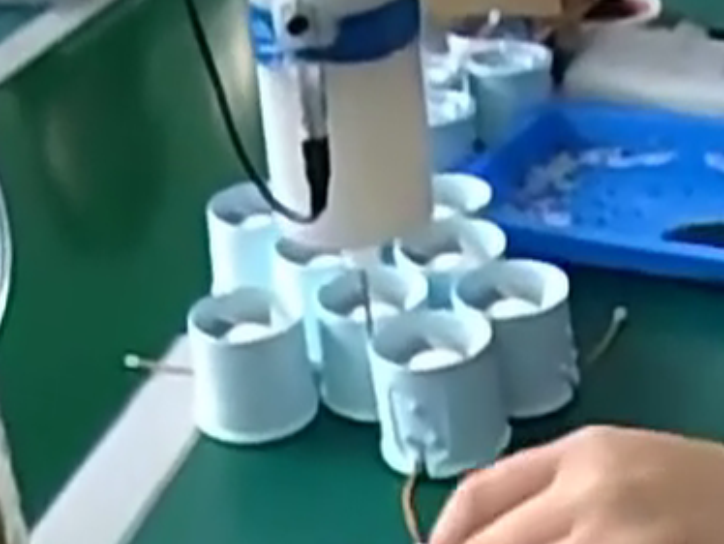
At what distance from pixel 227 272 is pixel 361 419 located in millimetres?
134

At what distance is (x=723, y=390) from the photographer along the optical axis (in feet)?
2.590

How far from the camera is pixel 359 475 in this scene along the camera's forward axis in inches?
28.49

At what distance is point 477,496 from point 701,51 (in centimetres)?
66.7

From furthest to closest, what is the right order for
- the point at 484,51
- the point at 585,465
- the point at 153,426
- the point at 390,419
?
the point at 484,51, the point at 153,426, the point at 390,419, the point at 585,465

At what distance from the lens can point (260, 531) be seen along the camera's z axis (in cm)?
70.7

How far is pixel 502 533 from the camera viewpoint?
446mm

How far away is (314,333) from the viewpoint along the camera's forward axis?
2.380 ft

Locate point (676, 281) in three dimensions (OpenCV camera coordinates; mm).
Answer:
(160, 5, 794)

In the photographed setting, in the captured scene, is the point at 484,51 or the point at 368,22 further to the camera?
the point at 484,51

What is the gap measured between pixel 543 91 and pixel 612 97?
1.79 inches

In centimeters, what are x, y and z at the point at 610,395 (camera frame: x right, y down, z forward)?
(12.4, 6.1, 78.6)

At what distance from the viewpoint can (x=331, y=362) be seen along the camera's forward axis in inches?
28.03

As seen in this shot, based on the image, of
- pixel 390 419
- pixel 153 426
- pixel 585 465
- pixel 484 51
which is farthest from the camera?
pixel 484 51

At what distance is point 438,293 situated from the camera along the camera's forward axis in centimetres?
71.9

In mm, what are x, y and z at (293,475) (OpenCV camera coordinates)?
(-31, 92, 716)

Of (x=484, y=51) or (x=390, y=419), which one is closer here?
(x=390, y=419)

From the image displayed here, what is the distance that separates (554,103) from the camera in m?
0.983

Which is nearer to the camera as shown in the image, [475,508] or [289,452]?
[475,508]

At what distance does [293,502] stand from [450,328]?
4.27 inches

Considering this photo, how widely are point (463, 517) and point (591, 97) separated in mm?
578

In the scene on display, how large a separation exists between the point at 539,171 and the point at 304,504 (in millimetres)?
302

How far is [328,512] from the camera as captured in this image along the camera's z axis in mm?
718
